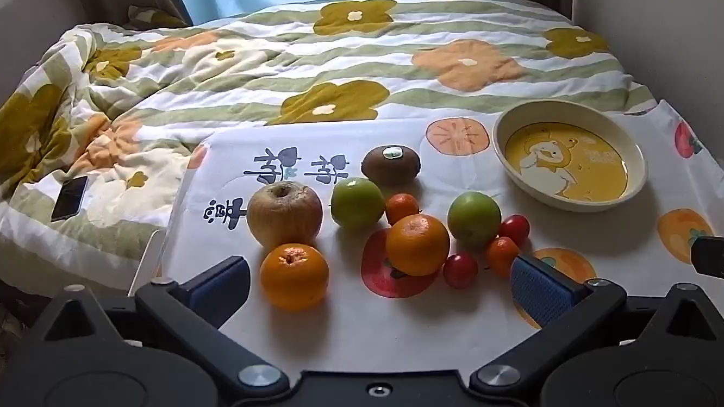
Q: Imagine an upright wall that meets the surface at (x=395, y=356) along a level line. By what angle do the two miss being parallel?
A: 90°
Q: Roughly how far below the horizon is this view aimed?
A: 47°
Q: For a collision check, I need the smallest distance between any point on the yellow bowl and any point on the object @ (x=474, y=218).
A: 0.04 m
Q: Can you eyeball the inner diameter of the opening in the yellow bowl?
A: 0.19 m
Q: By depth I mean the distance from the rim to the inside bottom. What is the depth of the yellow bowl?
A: 0.03 m
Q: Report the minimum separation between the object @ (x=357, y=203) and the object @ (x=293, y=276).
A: 0.05 m
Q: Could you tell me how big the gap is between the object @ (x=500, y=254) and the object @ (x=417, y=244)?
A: 0.03 m
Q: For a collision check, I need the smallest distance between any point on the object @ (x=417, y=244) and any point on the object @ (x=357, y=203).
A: 0.03 m
